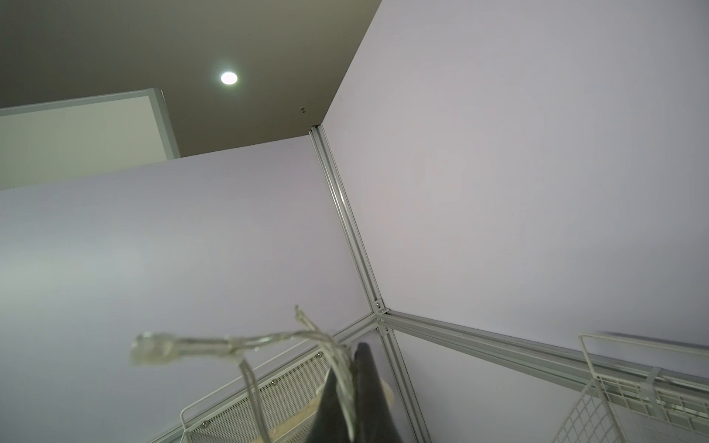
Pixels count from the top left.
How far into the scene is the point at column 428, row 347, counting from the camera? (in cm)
56.9 cm

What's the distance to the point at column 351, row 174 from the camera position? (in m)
0.662 m

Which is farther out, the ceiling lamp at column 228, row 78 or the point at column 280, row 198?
The ceiling lamp at column 228, row 78

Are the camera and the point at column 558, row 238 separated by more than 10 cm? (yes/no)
Yes

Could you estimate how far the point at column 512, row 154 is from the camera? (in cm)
30.2 cm

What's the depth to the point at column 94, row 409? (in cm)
46.2 cm

